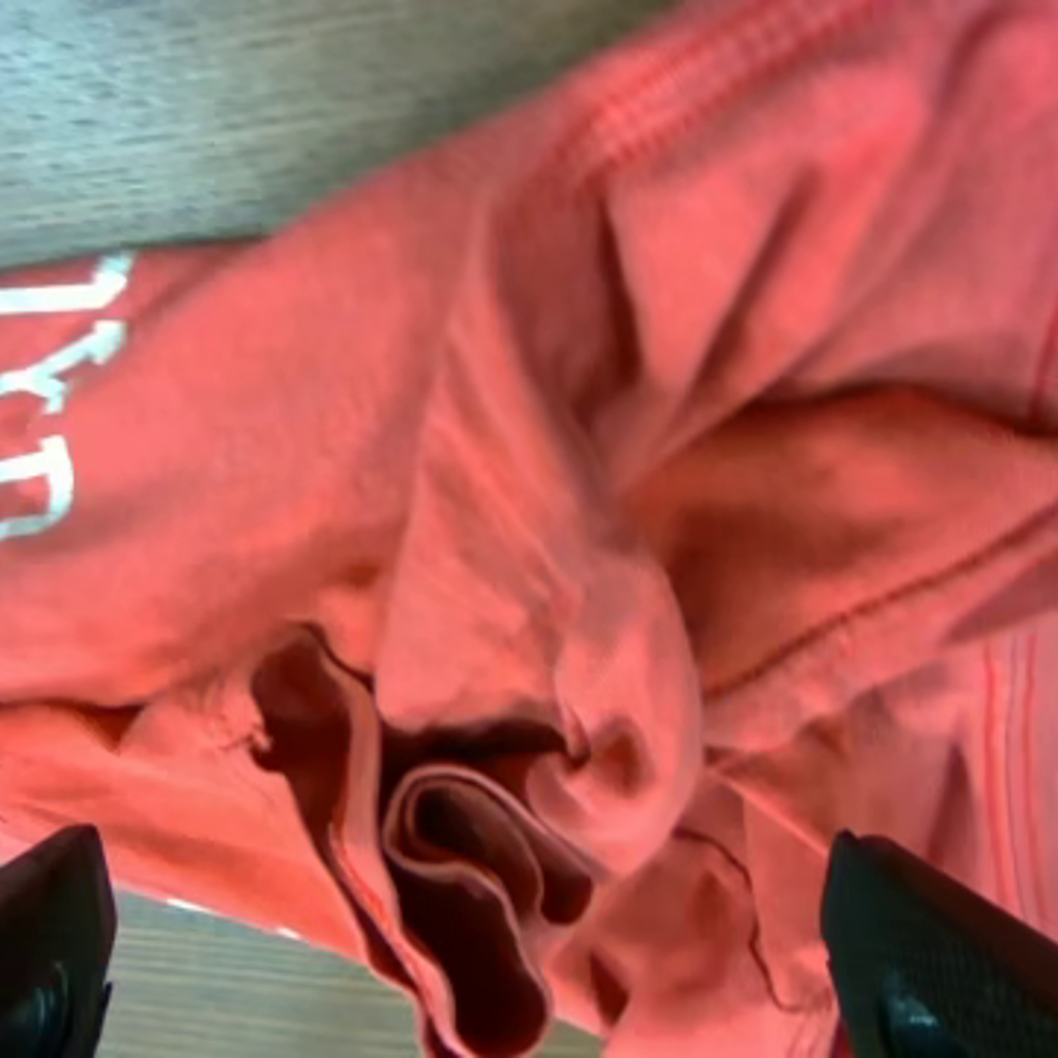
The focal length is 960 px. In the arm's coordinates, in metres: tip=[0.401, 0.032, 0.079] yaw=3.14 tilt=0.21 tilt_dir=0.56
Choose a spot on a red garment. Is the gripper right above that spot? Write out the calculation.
Red garment: at (492, 548)
Spot straight below the gripper: (558, 561)
Gap right in the image ≈ -0.011 m
Gap up in the image ≈ -0.002 m
Image right, in the arm's axes = (cos(yaw), sin(yaw)) = (cos(3.14), sin(3.14)) = (-1.000, 0.002)
Image up, in the arm's axes = (-sin(yaw), cos(yaw)) = (-0.002, -1.000)
Move = gap right × image right + gap up × image up = -0.011 × (-1.000, 0.002) + (-0.002) × (-0.002, -1.000) = (0.011, 0.002) m
Goal = tip + move = (0.401, 0.032) + (0.011, 0.002) = (0.412, 0.034) m
Length of the move = √(0.011² + 0.002²) = 0.011 m
Lined up (within 0.02 m)? 0.011 < 0.02, so yes
